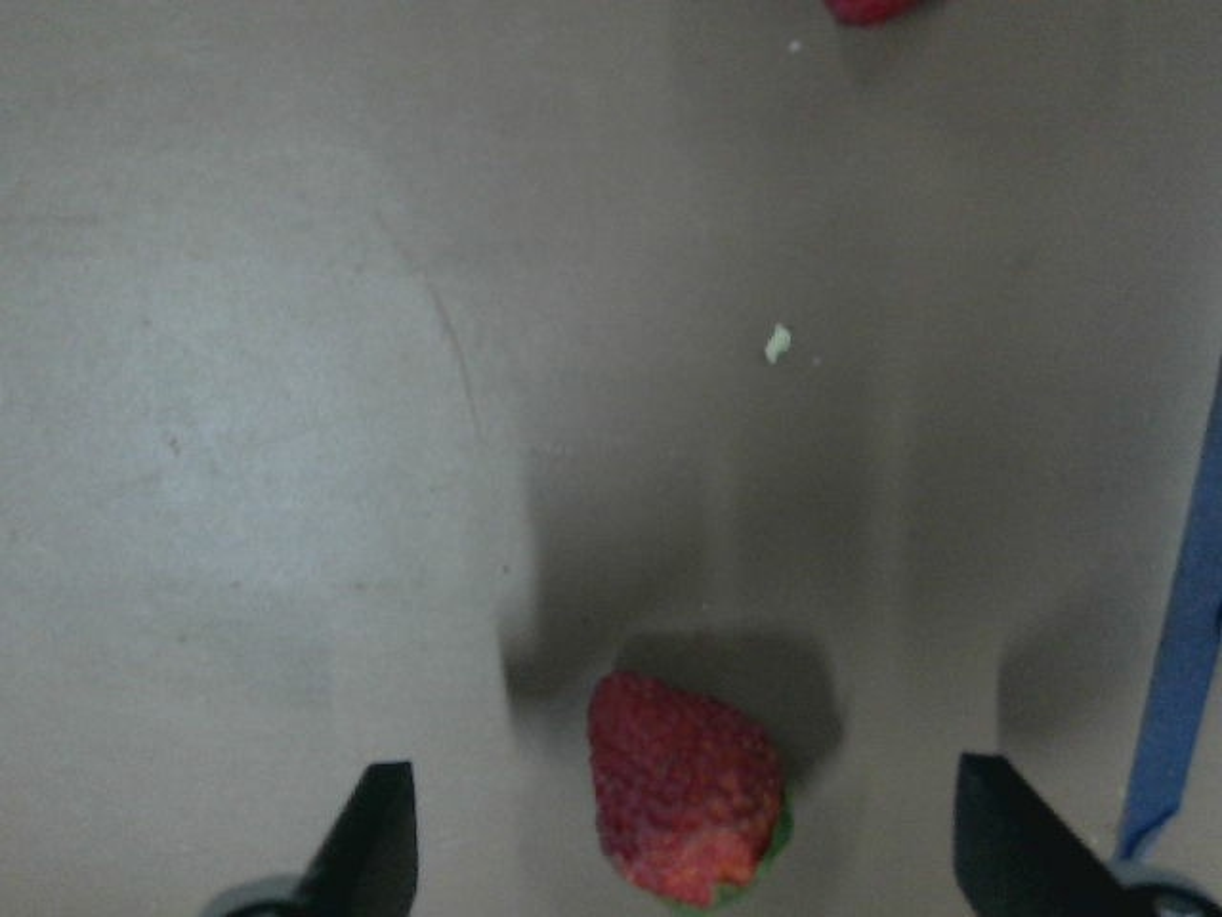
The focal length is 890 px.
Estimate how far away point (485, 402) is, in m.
0.145
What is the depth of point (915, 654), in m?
0.155
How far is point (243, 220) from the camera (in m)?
0.138
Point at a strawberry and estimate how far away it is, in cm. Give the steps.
Position in the image: (690, 793)
Edges: (596, 797), (782, 775)
Size in pixels = √((782 − 596)² + (797 − 775)²) = 187 px
Actual size ≈ 3.1 cm
Distance = focal length × actual size ÷ size in pixels = 890 × 3.1 ÷ 187 = 14.8 cm
